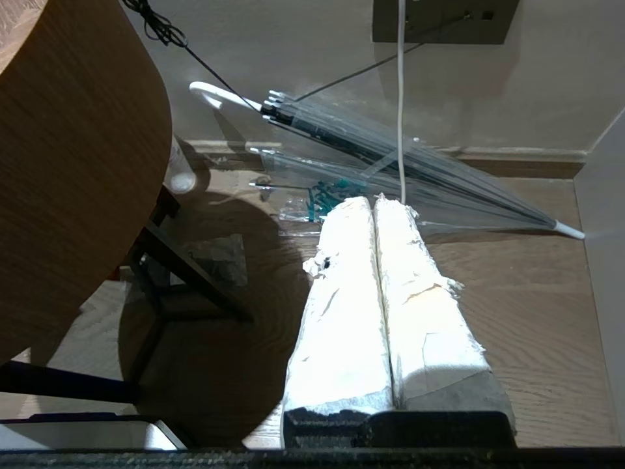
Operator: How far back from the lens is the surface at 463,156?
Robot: About 785 mm from the camera.
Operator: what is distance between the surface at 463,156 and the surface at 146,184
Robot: About 618 mm apart.
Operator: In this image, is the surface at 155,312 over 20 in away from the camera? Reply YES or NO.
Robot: YES.
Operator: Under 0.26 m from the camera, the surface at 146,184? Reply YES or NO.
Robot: NO.
